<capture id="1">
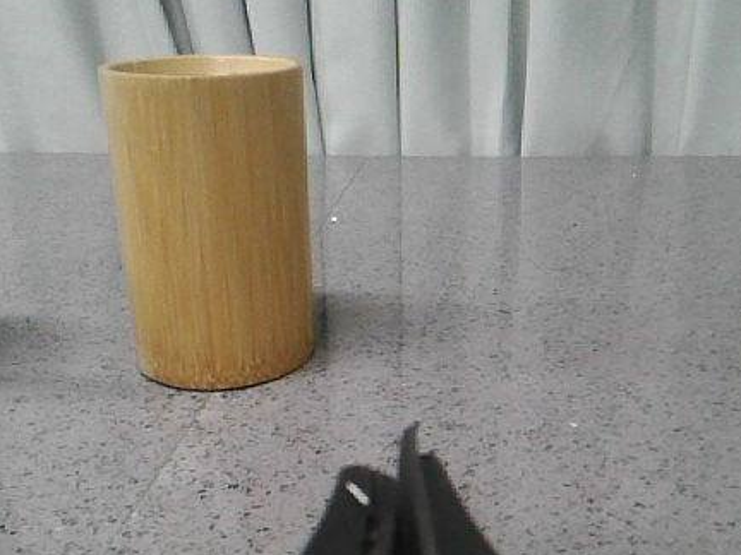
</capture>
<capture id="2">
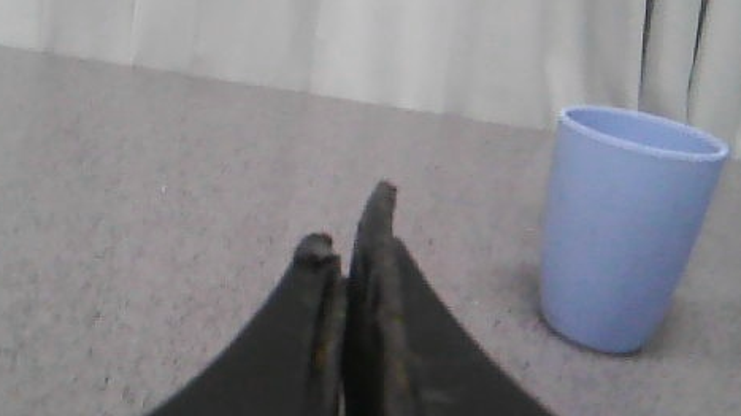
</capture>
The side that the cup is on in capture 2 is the right.
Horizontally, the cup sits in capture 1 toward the left.
